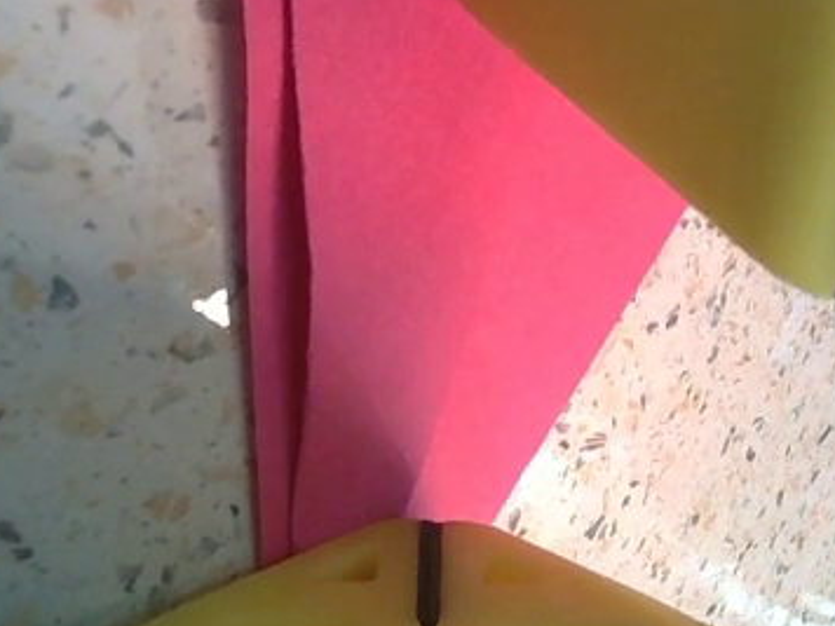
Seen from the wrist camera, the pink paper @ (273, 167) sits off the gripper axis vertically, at two inches up.
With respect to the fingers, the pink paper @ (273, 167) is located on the left.
